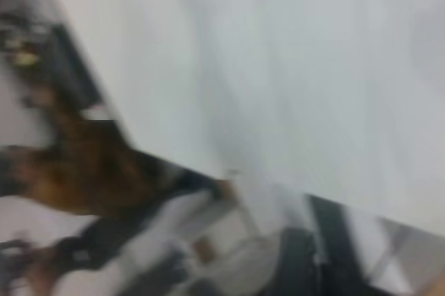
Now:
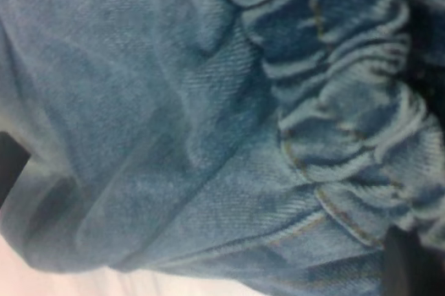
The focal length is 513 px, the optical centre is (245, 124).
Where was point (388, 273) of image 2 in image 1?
on the gripper
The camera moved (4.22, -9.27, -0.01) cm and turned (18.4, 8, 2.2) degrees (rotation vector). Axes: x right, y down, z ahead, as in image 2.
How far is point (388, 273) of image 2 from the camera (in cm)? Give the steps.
Same point in image 1: it moves with the camera, so can't triangulate
Depth ≈ 10.3 cm
